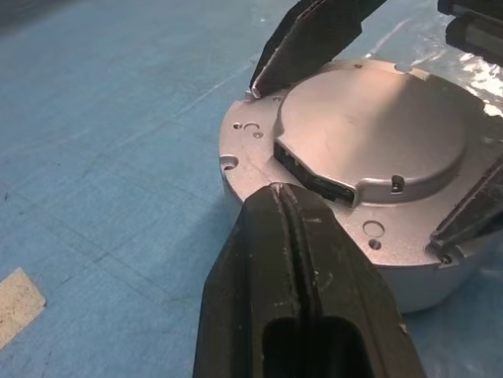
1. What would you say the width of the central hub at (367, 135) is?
about 5.2 cm
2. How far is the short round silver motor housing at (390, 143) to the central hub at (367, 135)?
about 0.7 cm
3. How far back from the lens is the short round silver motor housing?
about 10.9 cm
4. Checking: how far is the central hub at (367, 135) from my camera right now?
about 11.2 cm
